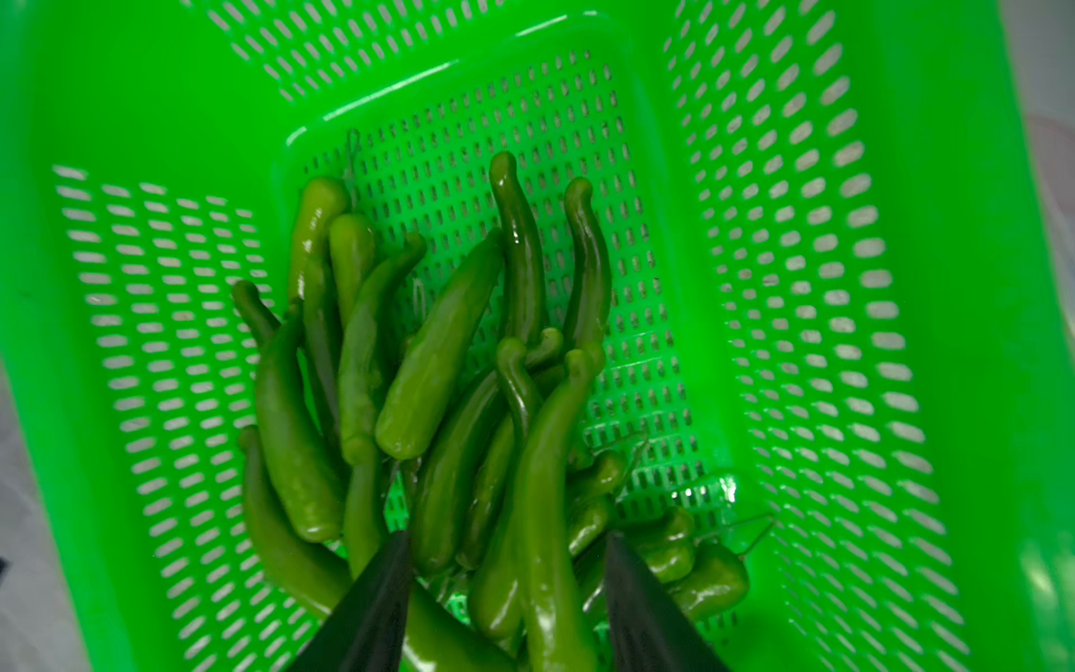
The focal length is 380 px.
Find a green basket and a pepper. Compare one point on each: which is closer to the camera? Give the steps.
Green basket: pixel (837, 369), depth ≈ 11.1 cm
Pepper: pixel (423, 386), depth ≈ 13.4 cm
Compare the depths: 11.1 < 13.4
Answer: green basket
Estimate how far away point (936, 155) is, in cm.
7.7
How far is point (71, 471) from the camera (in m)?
0.123
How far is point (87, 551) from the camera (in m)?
0.124
